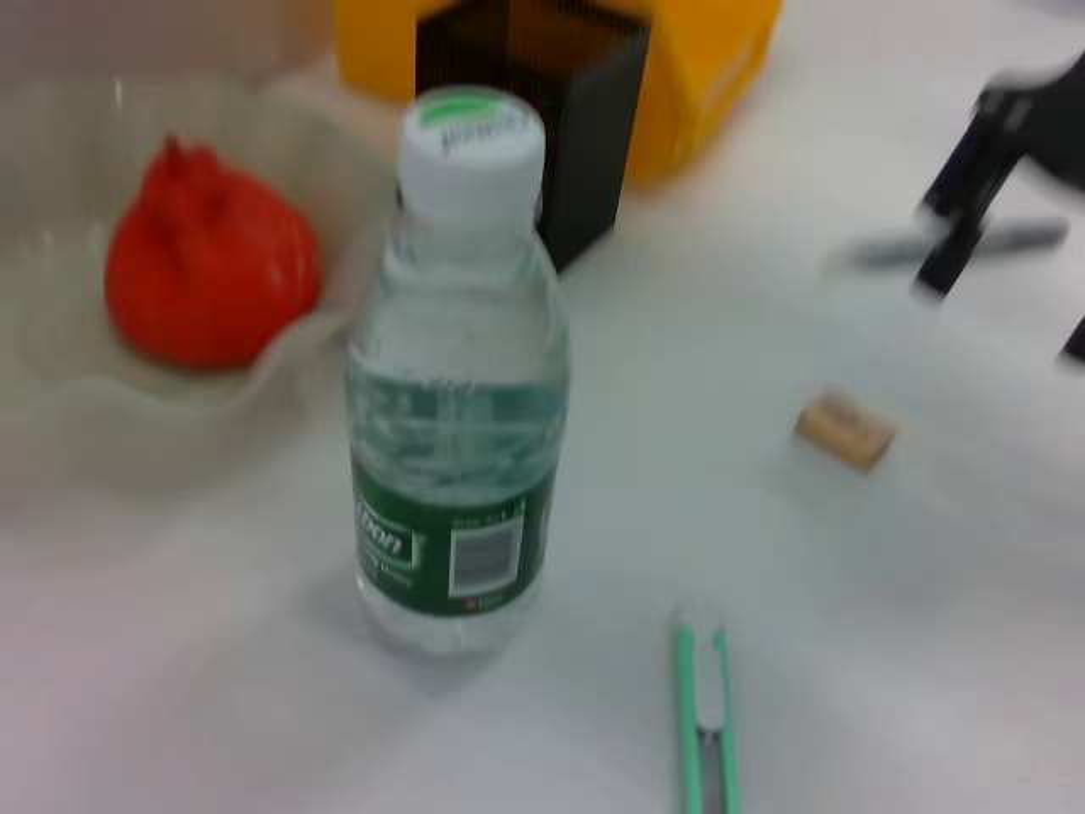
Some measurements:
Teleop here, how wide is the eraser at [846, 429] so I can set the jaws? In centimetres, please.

3.4 centimetres.

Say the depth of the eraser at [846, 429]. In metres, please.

0.397 metres.

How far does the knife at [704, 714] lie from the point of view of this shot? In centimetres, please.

31.4 centimetres.

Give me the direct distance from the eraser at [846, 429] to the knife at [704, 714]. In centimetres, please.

13.7 centimetres.

